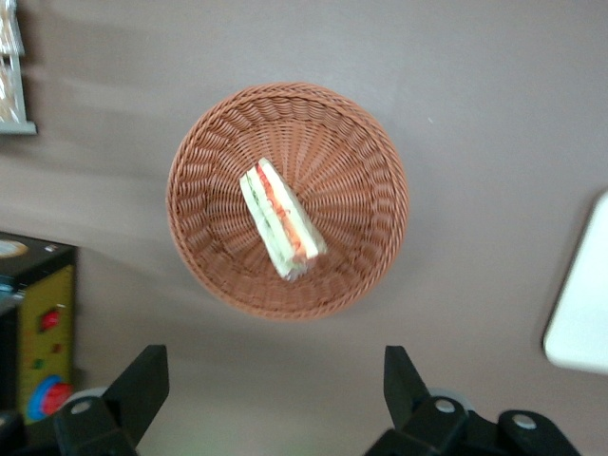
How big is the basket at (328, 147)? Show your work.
Actual size ≈ 29.0 cm
Edge pixels: (167, 201), (408, 201)
Size in pixels = 408 - 167 = 241 px
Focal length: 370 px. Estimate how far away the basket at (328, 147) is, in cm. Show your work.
Distance = focal length × actual size / size in pixels = 370 × 29.0 / 241 = 44.5 cm
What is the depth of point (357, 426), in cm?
59.1
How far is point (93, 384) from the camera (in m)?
0.579
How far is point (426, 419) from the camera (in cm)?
9.8
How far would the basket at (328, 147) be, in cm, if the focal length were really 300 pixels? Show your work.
Distance = focal length × actual size / size in pixels = 300 × 29.0 / 241 = 36.1 cm
